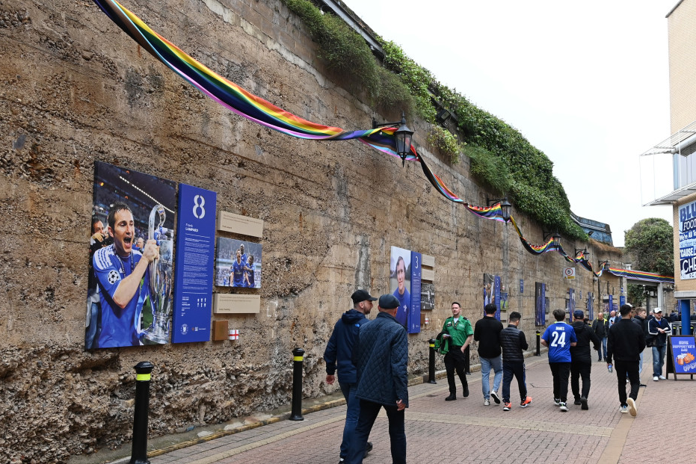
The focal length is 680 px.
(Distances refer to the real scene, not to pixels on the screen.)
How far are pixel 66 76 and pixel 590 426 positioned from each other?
720 cm

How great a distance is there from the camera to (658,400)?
37.0 feet

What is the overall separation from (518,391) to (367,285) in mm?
3297

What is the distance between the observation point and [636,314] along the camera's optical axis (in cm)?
1701

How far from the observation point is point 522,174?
2319 cm

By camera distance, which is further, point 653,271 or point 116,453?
point 653,271

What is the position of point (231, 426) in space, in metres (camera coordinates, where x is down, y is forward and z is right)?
(2.31, 8.12, -1.38)

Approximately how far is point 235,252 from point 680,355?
36.4ft

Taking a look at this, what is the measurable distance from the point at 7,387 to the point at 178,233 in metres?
2.44

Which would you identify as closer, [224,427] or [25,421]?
[25,421]

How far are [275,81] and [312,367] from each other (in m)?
4.25

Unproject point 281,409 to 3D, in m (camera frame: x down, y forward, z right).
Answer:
(2.44, 9.32, -0.90)

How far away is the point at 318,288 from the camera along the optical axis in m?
10.4

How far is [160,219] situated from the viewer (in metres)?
7.26

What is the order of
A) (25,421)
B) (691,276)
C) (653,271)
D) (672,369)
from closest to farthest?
(25,421) < (672,369) < (691,276) < (653,271)

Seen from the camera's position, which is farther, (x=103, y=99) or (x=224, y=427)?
(x=224, y=427)

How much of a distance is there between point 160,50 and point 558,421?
6680mm

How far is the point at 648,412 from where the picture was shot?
973 centimetres

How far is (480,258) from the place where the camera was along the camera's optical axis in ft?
60.8

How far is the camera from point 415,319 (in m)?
14.0

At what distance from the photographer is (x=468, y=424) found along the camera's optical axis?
860cm

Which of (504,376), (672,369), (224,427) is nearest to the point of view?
(224,427)

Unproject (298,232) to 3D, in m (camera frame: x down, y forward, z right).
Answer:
(0.01, 9.86, -0.71)
